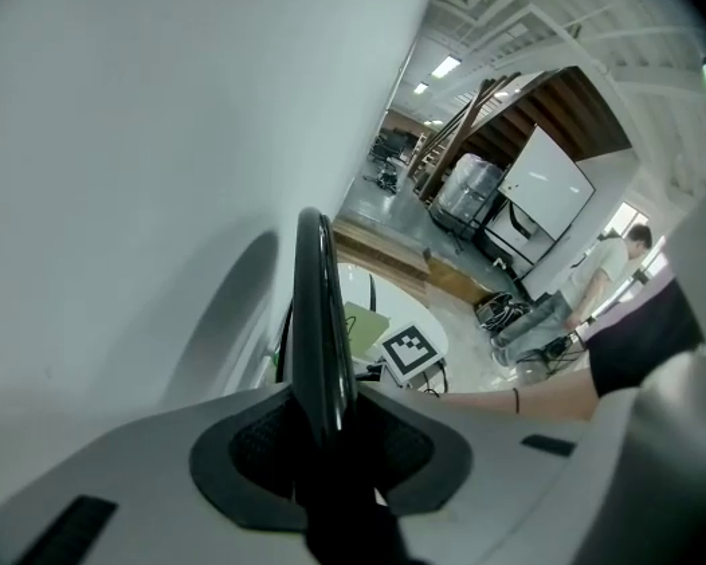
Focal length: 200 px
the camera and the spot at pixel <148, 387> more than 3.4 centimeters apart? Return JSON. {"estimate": true}
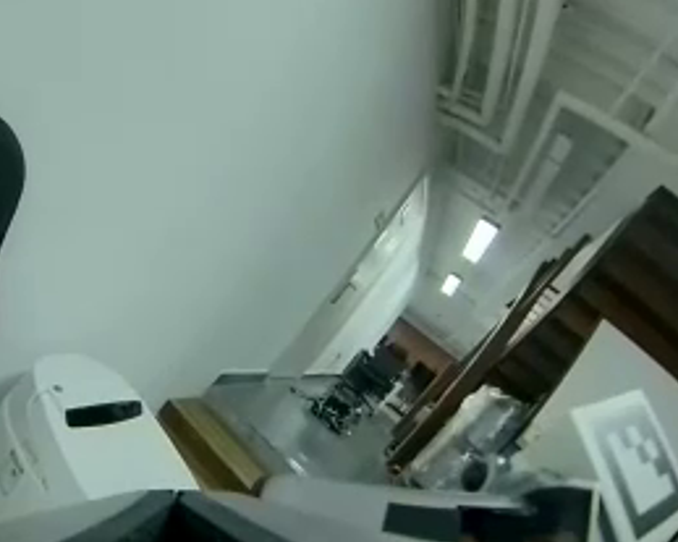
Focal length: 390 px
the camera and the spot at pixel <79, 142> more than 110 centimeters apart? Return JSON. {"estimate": false}
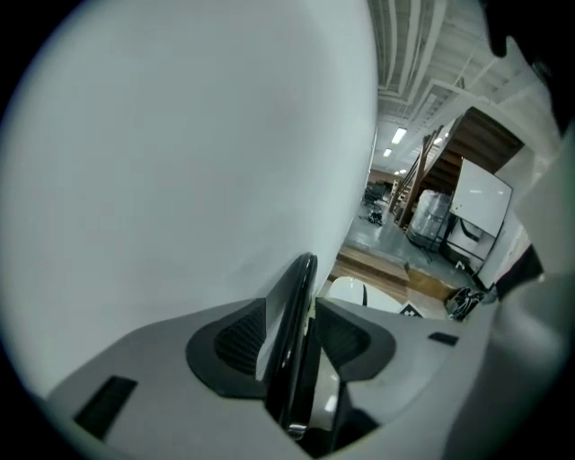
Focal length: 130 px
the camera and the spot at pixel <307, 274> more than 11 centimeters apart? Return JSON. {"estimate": true}
